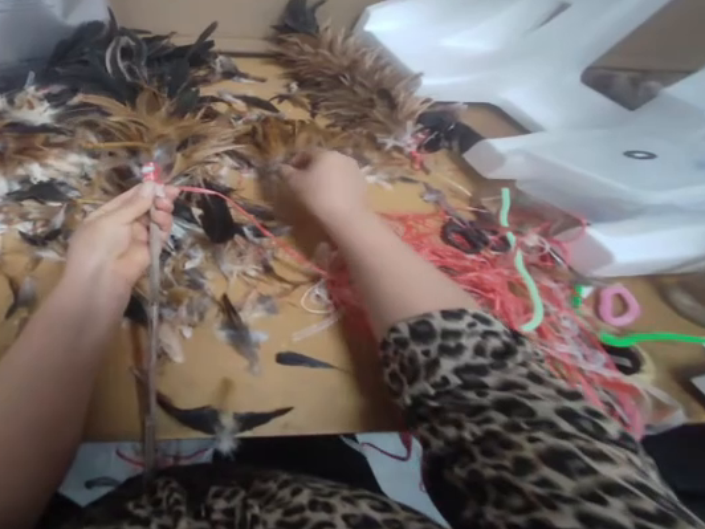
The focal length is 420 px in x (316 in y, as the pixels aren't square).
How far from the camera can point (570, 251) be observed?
0.558 metres

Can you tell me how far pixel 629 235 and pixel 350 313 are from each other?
292 millimetres

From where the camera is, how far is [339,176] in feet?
1.350

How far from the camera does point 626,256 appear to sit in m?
0.536

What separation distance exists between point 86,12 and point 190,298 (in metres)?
0.526

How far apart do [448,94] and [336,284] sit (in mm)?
537

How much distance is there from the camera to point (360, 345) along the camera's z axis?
16.92 inches

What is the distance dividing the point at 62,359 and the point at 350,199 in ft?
0.956

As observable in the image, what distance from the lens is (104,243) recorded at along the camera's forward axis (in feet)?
0.894

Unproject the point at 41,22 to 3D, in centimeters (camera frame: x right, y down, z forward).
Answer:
(-37.0, -39.9, 36.6)

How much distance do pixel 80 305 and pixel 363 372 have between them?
0.819 feet

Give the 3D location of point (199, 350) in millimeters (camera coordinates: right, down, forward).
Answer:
(-125, 98, 367)

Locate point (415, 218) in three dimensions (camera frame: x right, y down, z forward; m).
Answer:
(0.068, -0.071, 0.535)

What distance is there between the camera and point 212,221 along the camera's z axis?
1.385 ft

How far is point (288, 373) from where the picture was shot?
1.287ft

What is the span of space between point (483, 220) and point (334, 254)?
21.2 centimetres

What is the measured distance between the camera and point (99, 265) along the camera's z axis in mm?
270

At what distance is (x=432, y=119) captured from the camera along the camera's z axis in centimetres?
67.1
